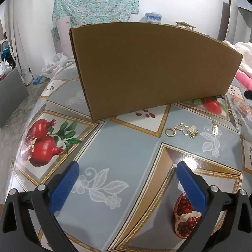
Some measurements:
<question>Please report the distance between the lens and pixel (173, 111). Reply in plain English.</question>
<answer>16.1 cm from the camera.</answer>
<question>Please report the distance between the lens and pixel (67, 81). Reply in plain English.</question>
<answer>22.4 cm from the camera.</answer>
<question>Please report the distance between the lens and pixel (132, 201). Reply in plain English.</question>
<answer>9.3 cm from the camera.</answer>
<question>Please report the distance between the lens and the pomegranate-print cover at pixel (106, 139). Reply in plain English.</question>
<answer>13.3 cm from the camera.</answer>
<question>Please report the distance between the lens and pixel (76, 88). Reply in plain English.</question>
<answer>20.3 cm from the camera.</answer>
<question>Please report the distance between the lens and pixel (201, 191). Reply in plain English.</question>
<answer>5.9 cm from the camera.</answer>
